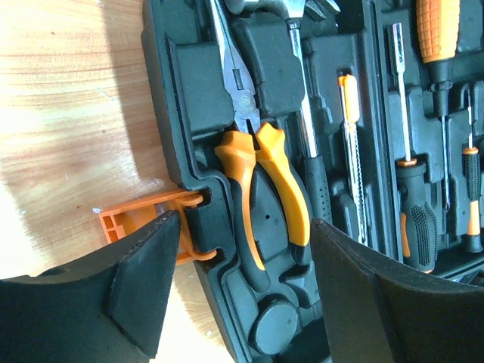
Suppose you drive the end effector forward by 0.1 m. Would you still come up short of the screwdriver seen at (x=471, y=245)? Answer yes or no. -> no
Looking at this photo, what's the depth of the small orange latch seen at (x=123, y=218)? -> around 0.140 m
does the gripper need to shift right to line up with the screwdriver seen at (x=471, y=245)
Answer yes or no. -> yes
